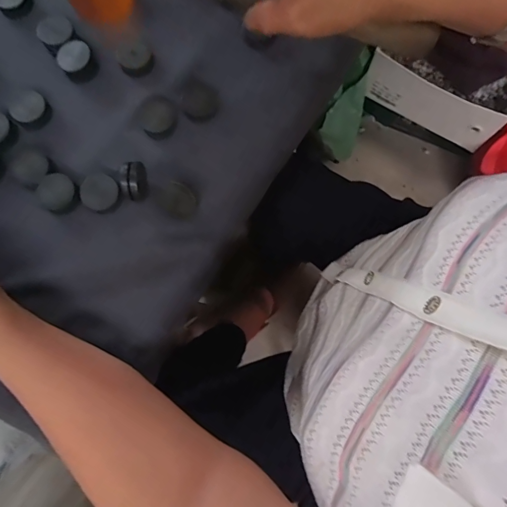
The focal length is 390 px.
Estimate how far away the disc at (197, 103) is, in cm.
36.7
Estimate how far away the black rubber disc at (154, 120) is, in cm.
36.2
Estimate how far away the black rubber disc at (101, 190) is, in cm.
34.3
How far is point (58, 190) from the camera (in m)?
0.34
